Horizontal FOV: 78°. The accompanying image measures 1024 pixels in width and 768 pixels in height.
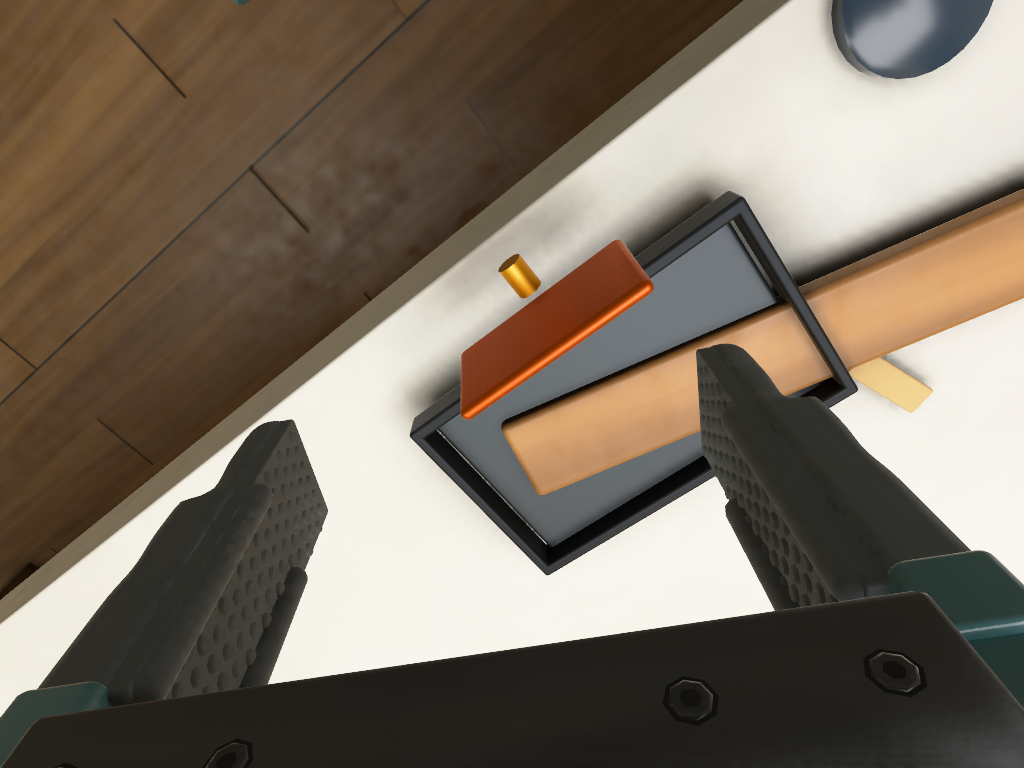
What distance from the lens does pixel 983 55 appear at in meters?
0.280

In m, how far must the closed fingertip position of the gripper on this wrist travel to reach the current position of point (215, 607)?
0.071

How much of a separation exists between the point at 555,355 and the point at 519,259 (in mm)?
59

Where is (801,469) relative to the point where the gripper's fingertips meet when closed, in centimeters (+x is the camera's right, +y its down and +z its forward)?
(4.8, 0.1, -5.5)

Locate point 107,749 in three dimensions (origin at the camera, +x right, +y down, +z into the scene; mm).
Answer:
(-40, 36, 63)

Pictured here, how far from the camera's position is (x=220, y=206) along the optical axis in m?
1.024

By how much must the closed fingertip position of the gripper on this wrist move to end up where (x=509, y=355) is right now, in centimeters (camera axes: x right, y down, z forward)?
(0.2, -2.4, 10.4)

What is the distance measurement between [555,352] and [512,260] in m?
0.061

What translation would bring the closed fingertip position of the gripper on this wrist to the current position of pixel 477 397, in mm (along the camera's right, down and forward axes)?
(-11, -7, 95)

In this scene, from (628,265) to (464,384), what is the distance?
83mm

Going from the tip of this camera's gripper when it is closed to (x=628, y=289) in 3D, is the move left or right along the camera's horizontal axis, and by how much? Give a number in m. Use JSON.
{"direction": "right", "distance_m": 0.045}

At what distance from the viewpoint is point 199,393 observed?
1169mm

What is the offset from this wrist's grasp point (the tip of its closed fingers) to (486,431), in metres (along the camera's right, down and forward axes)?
(-0.011, 0.013, 0.185)

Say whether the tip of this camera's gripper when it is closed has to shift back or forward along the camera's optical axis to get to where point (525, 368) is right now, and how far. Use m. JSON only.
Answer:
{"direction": "forward", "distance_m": 0.088}

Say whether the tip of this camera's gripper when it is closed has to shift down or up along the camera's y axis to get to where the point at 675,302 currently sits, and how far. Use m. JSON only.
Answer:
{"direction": "up", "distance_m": 0.052}

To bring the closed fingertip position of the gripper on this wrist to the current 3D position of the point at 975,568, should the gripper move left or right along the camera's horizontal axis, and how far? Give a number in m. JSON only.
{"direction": "right", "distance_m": 0.056}

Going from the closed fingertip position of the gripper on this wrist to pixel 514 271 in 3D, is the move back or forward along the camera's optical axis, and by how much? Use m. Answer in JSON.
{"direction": "forward", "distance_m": 0.122}

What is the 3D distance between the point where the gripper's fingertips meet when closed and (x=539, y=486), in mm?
198

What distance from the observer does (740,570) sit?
16.03 inches

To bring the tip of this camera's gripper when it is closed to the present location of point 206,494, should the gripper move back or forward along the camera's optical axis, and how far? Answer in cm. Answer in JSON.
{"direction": "back", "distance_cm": 3.0}
